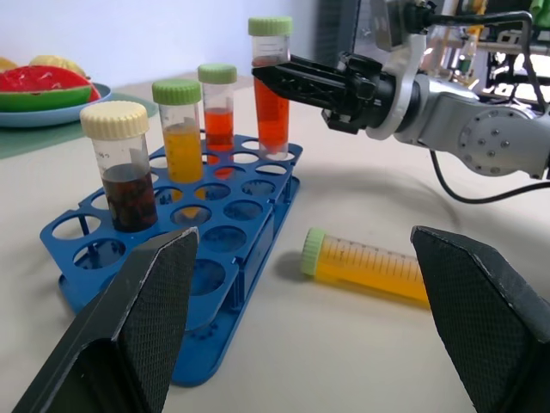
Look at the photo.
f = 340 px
Picture a shutter sliding down over the image from the top. Which gets covered first: the yellow tube or the green cap seen at 174,92?
the green cap
Turn the picture a full 360 degrees. Is the red liquid now to the right or left of the green cap seen at 174,92?
right
If the aim is to nudge the yellow tube so it ends up further from the green cap seen at 174,92, should the gripper contact the yellow tube on its left or right side from the camera's perspective?
left
